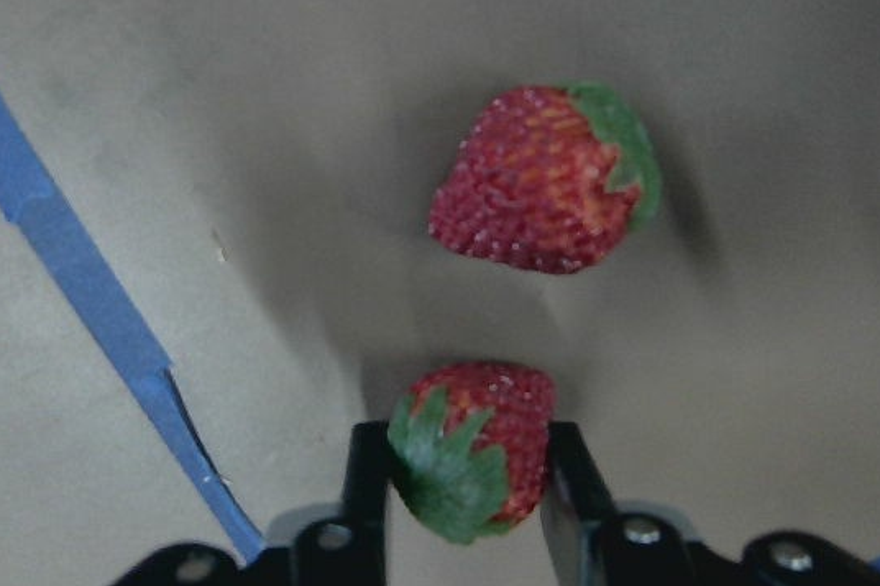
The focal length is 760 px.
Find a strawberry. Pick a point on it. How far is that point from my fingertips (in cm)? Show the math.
Where the fingertips would meet: pixel (464, 471), depth ≈ 16.0 cm
Strawberry: pixel (555, 174), depth ≈ 11.8 cm
Ahead = object depth - fingertip depth = 11.8 - 16.0 = -4.2 cm
Right of the fingertips ≈ 1.1 cm
Down from the fingertips ≈ -6.1 cm
Distance = √(ahead² + right² + down²) = √((-4.2)² + 1.1² + (-6.1)²) = 7.5 cm
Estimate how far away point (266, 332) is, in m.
0.149
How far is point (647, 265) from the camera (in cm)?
15.6
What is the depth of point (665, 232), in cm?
15.4
